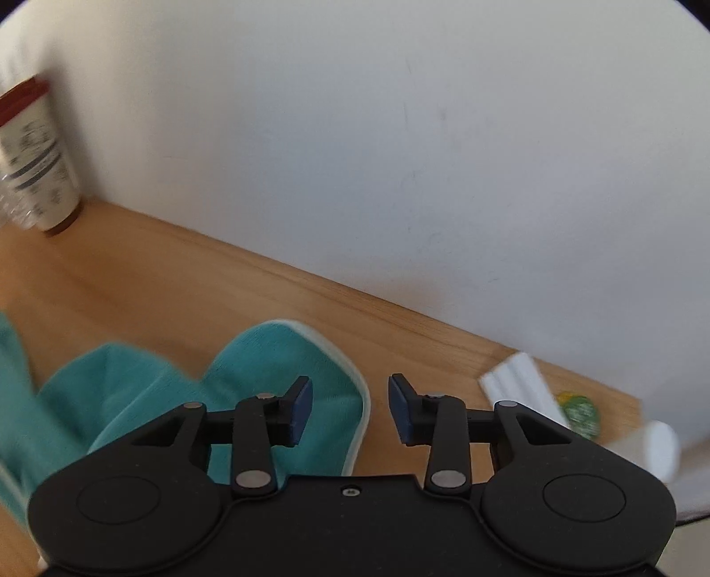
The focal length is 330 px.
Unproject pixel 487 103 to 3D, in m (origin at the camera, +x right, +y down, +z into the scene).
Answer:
(0.071, -0.103, 0.133)

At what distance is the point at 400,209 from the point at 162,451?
0.639 feet

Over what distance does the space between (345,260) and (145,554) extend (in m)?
0.25

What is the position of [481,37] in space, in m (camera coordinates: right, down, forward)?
(0.063, -0.125, 0.105)

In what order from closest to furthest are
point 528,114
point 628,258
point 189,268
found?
1. point 528,114
2. point 628,258
3. point 189,268

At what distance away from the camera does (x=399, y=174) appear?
0.622ft

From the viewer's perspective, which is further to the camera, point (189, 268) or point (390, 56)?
point (189, 268)

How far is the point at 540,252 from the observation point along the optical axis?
18.9 centimetres

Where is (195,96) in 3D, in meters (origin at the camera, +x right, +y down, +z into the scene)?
(-0.108, -0.151, 0.184)

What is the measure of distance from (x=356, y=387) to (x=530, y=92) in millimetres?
212

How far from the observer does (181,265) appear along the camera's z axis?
11.40 inches

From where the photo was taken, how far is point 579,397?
242mm

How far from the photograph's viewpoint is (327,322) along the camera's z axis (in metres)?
0.27

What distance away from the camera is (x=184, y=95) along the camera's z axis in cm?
18.5

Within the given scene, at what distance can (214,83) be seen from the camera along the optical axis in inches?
6.78

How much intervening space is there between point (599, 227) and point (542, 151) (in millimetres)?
62

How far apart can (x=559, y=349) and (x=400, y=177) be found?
0.20 metres

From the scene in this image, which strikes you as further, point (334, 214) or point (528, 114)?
point (334, 214)

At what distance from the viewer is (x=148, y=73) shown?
17.2cm

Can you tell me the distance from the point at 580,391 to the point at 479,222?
0.655ft

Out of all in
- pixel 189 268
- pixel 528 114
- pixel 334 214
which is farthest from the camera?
pixel 189 268

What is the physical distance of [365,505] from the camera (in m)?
0.05

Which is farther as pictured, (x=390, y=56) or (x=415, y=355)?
(x=415, y=355)
